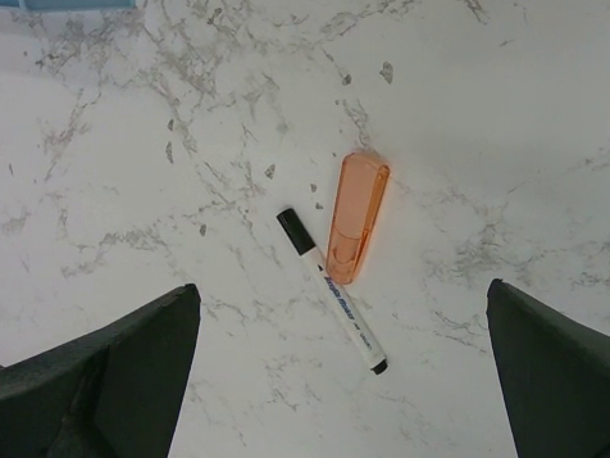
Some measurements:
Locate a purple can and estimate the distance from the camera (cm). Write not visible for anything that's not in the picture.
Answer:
not visible
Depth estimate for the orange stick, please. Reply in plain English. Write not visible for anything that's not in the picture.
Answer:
The orange stick sits about 29.1 centimetres away.
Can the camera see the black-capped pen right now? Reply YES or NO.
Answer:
YES
